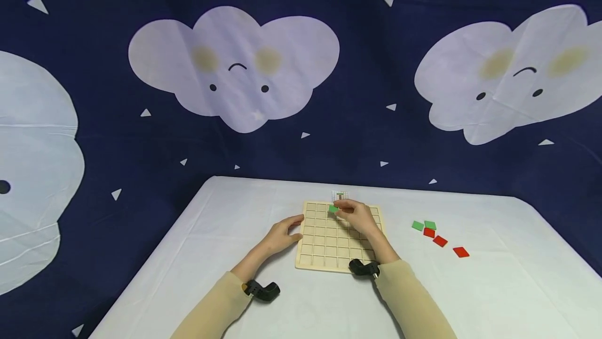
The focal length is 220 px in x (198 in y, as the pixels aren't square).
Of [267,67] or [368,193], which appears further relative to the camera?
[368,193]

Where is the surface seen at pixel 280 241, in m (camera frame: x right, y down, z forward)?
(-0.042, 0.177, 0.496)

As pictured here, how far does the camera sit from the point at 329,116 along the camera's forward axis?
57.2 cm

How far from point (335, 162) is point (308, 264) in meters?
0.324

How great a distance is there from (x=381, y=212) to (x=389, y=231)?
0.218ft

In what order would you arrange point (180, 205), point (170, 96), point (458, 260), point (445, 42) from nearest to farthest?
point (445, 42), point (458, 260), point (170, 96), point (180, 205)

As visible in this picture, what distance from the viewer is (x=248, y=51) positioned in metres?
0.472

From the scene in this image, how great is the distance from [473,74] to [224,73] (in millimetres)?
536

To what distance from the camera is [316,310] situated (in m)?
0.428

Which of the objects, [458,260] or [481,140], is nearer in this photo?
[458,260]

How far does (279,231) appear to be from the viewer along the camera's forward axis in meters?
0.507

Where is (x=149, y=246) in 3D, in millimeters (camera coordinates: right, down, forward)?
(-355, 201, 524)

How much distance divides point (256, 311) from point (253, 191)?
1.154 feet

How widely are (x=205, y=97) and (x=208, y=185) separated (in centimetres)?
30.8

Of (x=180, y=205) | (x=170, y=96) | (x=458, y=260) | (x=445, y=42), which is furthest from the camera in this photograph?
(x=180, y=205)

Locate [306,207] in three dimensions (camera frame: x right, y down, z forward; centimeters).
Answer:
(2.1, 12.1, 63.6)

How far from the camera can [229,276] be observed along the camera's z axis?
1.383 ft

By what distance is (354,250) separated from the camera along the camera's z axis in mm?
528

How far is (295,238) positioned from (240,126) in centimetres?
36.4

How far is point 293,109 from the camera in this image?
22.07 inches

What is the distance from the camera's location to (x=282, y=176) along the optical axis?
711 millimetres

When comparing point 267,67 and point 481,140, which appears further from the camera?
point 481,140

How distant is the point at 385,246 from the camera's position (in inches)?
18.33
